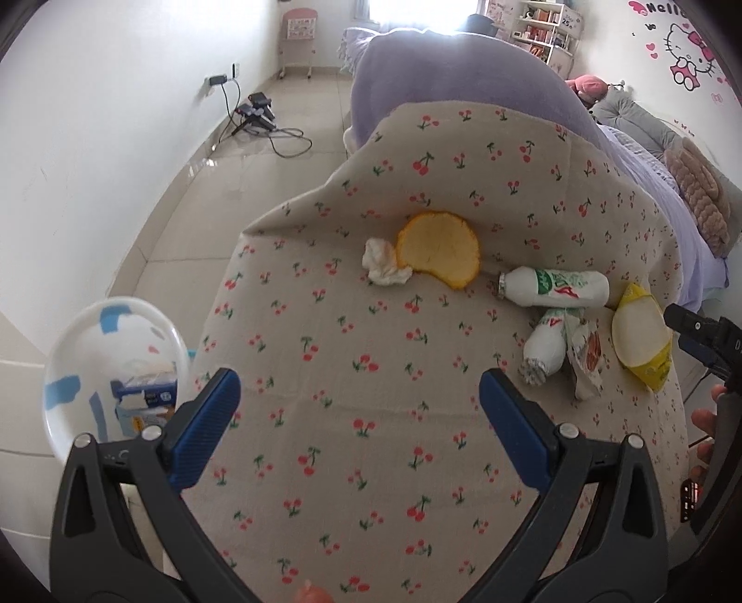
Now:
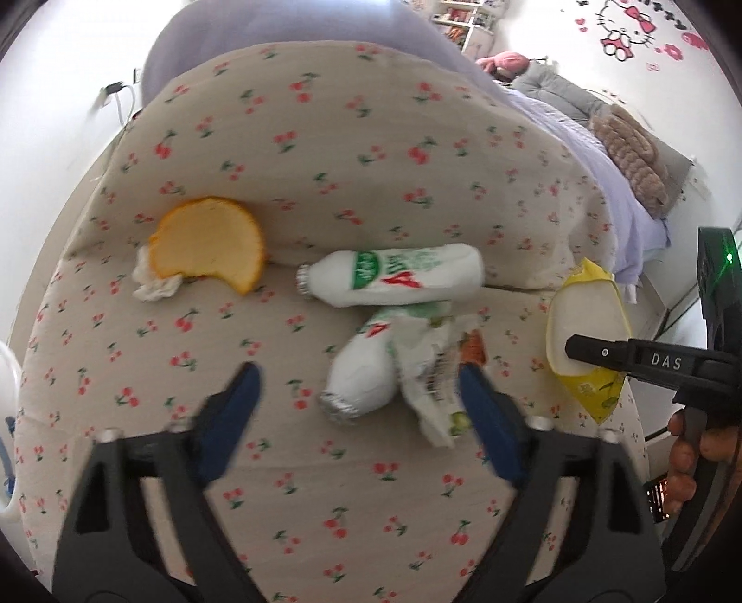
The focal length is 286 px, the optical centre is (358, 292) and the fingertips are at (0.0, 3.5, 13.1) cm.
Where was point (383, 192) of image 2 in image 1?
[562, 232]
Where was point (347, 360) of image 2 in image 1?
[540, 339]
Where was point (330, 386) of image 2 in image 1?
[530, 355]
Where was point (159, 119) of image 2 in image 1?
[413, 140]
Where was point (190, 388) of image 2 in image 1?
[425, 357]
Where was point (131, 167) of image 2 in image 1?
[384, 172]
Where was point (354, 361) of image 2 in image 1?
[546, 340]
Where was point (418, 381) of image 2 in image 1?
[576, 356]
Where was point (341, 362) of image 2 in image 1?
[535, 341]
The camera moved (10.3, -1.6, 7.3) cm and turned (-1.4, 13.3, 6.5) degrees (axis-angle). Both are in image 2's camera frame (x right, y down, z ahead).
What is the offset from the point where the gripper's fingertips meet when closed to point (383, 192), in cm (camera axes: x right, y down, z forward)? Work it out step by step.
In image 1: (562, 232)
Lens distortion: too large to triangulate
Estimated depth ≈ 15.7 cm
Right of the camera ≈ 1.4 cm
Down from the camera ≈ -5.7 cm
From the fingertips = (right, down, depth) - fingertips = (1.4, -5.7, 15.7) - (0.0, 3.5, 13.1) = (1.4, -9.2, 2.6) cm
Would the fingertips close on that exact spot? no
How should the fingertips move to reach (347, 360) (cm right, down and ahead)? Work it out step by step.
In image 1: (540, 339)
Lens distortion: too large to triangulate
Estimated depth ≈ 14.2 cm
Right of the camera = (x - centre x) · depth / focal length = (347 - 358) · 14.2 / 286 = -0.5 cm
Down from the camera = (y - centre y) · depth / focal length = (360 - 292) · 14.2 / 286 = 3.4 cm
From the fingertips = (right, down, depth) - fingertips = (-0.5, 3.4, 14.2) - (0.0, 3.5, 13.1) = (-0.5, -0.1, 1.1) cm
Would the fingertips close on that exact spot? maybe
